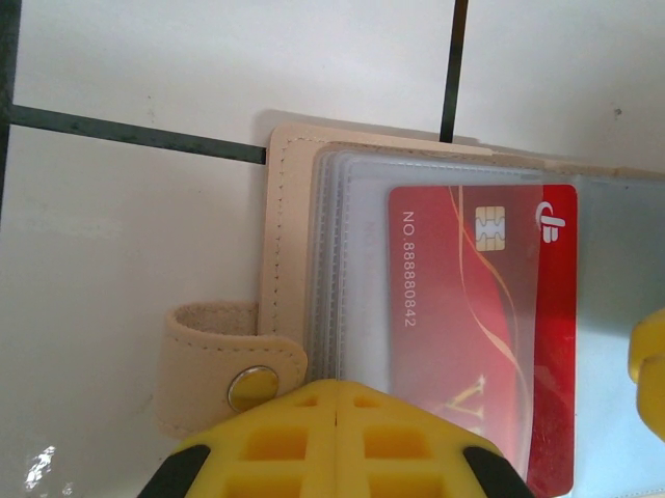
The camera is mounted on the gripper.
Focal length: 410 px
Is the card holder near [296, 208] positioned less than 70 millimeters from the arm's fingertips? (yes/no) Yes.
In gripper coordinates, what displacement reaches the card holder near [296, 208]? Left 10 millimeters, up 38 millimeters and forward 24 millimeters.
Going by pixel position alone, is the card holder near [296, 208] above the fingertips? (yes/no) Yes.
